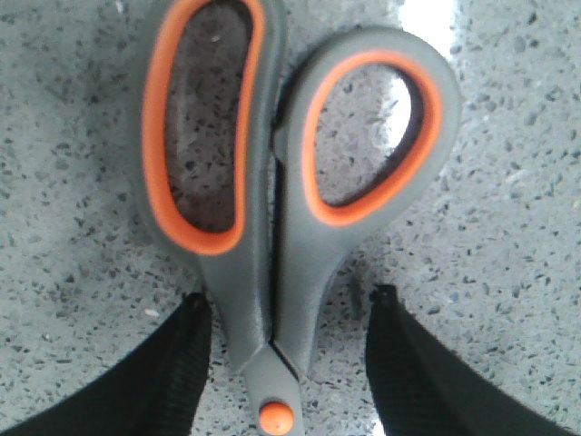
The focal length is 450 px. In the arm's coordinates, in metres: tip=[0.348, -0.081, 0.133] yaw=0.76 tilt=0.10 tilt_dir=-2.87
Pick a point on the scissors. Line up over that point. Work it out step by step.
Scissors: pixel (267, 300)
Where the gripper would land: (291, 310)
Error right in the picture ≈ -0.007 m
Error up in the picture ≈ 0.003 m
Picture right, in the arm's axes = (cos(yaw), sin(yaw)) = (cos(0.76), sin(0.76)) = (0.725, 0.689)
Picture up, in the arm's axes = (-sin(yaw), cos(yaw)) = (-0.689, 0.725)
Move = error right × picture right + error up × picture up = -0.007 × (0.725, 0.689) + 0.003 × (-0.689, 0.725) = (-0.007, -0.003) m
New position = tip + move = (0.348, -0.081) + (-0.007, -0.003) = (0.341, -0.084) m
Length of the move = √((-0.007)² + (-0.003)²) = 0.008 m
Lined up before the move (within 0.02 m)? 0.008 < 0.02, so yes
